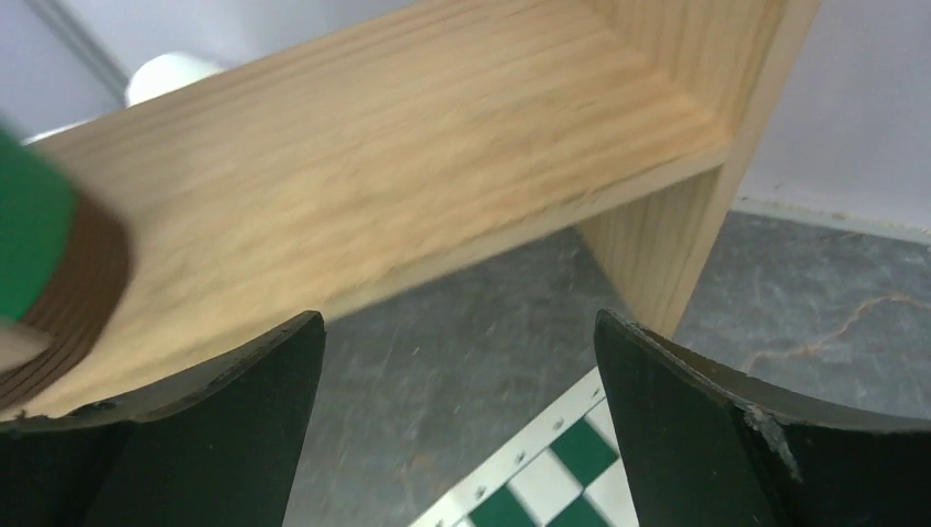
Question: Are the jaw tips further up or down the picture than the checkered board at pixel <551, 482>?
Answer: up

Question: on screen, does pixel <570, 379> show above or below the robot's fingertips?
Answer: below

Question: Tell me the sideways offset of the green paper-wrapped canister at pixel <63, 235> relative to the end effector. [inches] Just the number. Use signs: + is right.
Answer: -6.1

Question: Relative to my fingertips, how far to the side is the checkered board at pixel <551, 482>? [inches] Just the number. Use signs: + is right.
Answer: 2.5

